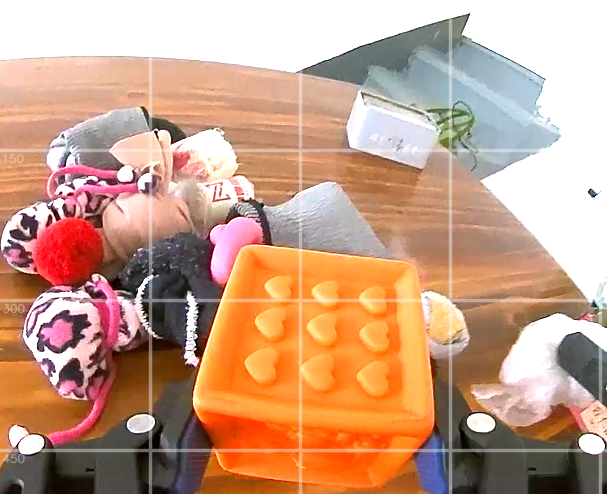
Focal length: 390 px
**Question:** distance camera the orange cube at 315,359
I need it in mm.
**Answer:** 84 mm

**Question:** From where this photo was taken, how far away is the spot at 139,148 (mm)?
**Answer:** 237 mm

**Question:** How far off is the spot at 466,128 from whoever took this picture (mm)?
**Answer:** 1231 mm

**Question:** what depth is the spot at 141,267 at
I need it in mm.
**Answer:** 185 mm

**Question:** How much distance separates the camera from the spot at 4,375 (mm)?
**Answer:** 152 mm

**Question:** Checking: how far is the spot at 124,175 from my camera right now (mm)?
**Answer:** 216 mm

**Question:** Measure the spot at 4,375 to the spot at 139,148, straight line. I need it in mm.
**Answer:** 166 mm

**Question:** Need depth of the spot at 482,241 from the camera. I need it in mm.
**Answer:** 389 mm

